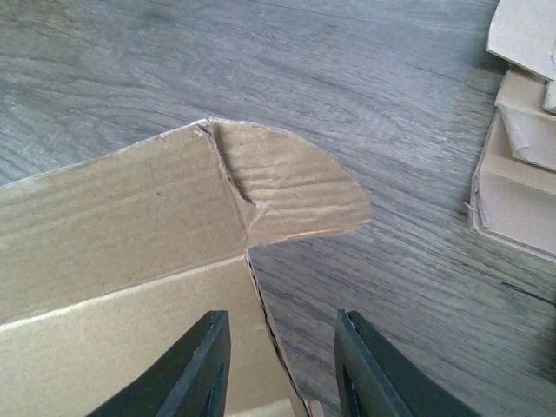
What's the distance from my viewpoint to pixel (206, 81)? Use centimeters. 28.7 centimeters
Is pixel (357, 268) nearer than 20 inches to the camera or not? Yes
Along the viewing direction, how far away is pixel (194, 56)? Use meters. 0.303 meters
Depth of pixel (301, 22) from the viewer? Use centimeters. 30.7 centimeters
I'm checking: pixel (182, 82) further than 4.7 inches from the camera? Yes
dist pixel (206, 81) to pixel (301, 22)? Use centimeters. 10.5 centimeters
